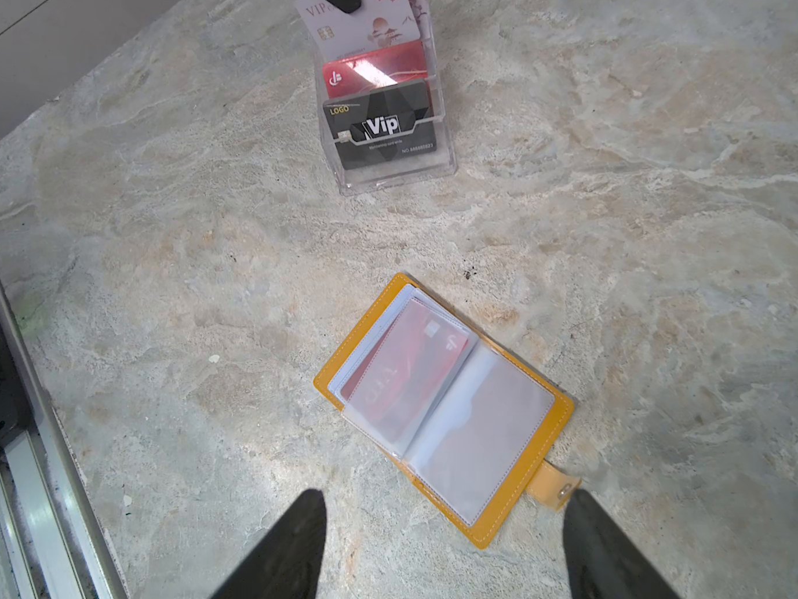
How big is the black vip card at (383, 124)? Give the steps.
True span ≈ 8.6 cm
Edge pixels: (333, 136), (432, 113)
Span in pixels = √((432 − 333)² + (136 − 113)²) = 102 px
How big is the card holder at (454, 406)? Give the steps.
True span ≈ 16.0 cm
Edge pixels: (354, 328), (531, 479)
Span in pixels = √((531 − 354)² + (479 − 328)²) = 233 px
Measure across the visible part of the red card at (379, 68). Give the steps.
True span ≈ 8.5 cm
Edge pixels: (324, 81), (424, 58)
Span in pixels = √((424 − 324)² + (81 − 58)²) = 103 px
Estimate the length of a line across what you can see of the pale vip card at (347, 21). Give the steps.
True span ≈ 8.3 cm
Edge pixels: (311, 34), (408, 0)
Span in pixels = √((408 − 311)² + (34 − 0)²) = 103 px
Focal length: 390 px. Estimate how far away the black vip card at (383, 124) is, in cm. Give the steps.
Distance from the camera = focal length × true span ÷ span in pixels = 390 × 8.6 ÷ 102 = 32.9 cm
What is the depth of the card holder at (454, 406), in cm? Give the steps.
Distance from the camera = focal length × true span ÷ span in pixels = 390 × 16.0 ÷ 233 = 26.8 cm
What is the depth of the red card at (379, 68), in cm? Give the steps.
Distance from the camera = focal length × true span ÷ span in pixels = 390 × 8.5 ÷ 103 = 32.2 cm
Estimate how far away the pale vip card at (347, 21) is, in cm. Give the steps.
Distance from the camera = focal length × true span ÷ span in pixels = 390 × 8.3 ÷ 103 = 31.4 cm
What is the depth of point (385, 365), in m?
0.284
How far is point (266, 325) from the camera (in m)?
0.324
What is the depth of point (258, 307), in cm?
33.1
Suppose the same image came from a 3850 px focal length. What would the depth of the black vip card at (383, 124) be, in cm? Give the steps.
Distance from the camera = focal length × true span ÷ span in pixels = 3850 × 8.6 ÷ 102 = 324.6 cm
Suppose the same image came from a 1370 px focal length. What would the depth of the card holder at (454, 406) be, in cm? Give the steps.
Distance from the camera = focal length × true span ÷ span in pixels = 1370 × 16.0 ÷ 233 = 94.1 cm
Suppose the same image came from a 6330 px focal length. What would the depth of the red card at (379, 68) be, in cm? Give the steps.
Distance from the camera = focal length × true span ÷ span in pixels = 6330 × 8.5 ÷ 103 = 522.4 cm
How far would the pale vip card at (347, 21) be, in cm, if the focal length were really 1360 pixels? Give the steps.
Distance from the camera = focal length × true span ÷ span in pixels = 1360 × 8.3 ÷ 103 = 109.6 cm
